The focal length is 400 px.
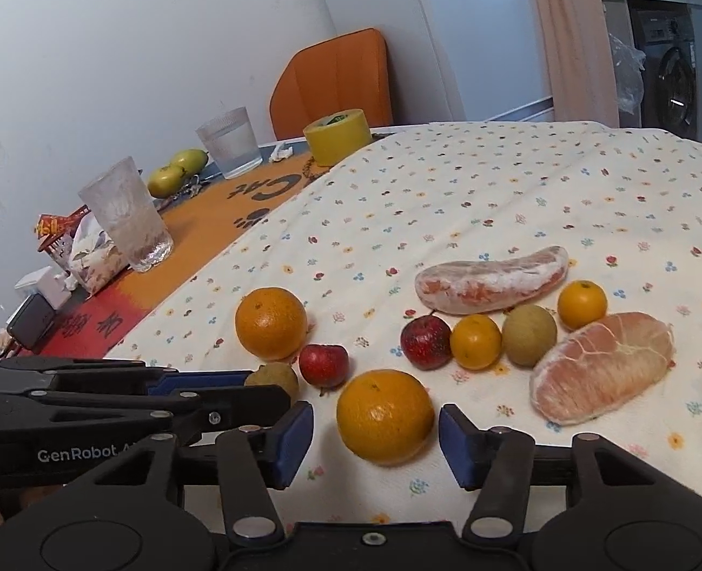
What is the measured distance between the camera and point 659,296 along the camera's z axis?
6.58 inches

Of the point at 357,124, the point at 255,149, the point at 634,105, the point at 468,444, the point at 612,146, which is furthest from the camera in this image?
the point at 634,105

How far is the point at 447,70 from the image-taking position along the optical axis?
32.37 inches

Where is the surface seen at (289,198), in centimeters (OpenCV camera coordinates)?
(-6.3, -8.9, 40.3)

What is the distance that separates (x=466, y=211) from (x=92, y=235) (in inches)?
18.56

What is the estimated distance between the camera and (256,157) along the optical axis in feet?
2.039

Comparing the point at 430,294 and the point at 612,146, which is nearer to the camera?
the point at 430,294

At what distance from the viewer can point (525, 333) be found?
162mm

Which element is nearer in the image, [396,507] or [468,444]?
[468,444]

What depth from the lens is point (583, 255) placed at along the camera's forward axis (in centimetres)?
21.0

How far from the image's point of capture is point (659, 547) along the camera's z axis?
1.47 inches

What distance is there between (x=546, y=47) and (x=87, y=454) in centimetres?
119.2

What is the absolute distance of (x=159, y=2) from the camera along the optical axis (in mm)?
892

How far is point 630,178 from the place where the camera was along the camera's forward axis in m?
0.261

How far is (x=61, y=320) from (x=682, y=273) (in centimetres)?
64.3

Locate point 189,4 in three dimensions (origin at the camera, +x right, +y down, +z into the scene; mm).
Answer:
(-500, -862, 934)

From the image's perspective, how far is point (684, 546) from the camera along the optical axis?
35 millimetres

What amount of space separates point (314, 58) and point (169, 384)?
117.3cm

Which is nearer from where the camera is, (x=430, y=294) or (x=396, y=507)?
(x=396, y=507)

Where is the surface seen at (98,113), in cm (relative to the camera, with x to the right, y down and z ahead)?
(-75.5, -52.3, 95.0)

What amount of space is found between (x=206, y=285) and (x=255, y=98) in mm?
1036

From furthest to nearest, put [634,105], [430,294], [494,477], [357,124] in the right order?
[634,105]
[357,124]
[430,294]
[494,477]

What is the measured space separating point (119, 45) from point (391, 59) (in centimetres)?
80.5
